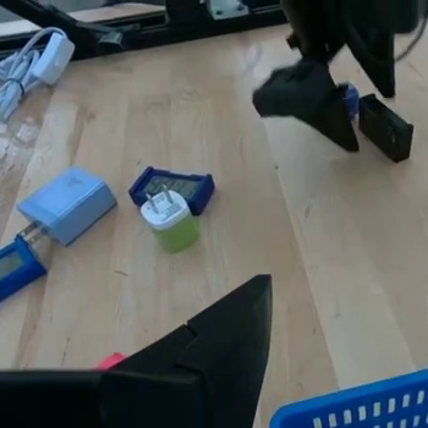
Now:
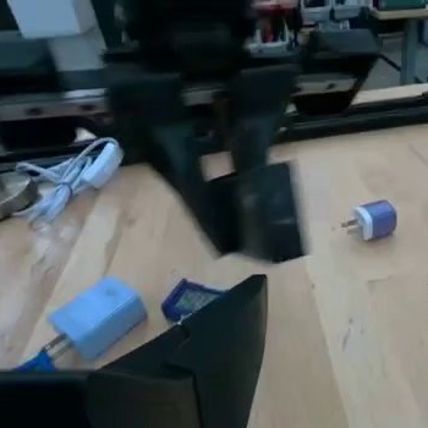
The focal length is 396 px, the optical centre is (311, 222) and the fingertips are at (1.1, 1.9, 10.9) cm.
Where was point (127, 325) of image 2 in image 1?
[98, 212]
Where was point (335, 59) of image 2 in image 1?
out of view
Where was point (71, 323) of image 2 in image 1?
[42, 211]
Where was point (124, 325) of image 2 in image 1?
[94, 212]
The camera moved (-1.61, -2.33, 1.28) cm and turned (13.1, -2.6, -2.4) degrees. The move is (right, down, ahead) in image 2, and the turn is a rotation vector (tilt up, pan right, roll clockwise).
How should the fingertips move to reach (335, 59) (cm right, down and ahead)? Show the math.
Match in image 1: out of view, so can't triangulate
Depth by eye ≈ 20.6 cm
Right of the camera = (x - centre x) * depth / focal length = (335 - 311) * 20.6 / 396 = 1.2 cm
Down from the camera = (y - centre y) * depth / focal length = (59 - 222) * 20.6 / 396 = -8.5 cm
Offset = (right, down, depth) - fingertips = (1.2, -8.5, 20.6) - (1.1, 1.9, 10.9) = (0.1, -10.4, 9.7) cm
Would the fingertips close on that exact spot? no
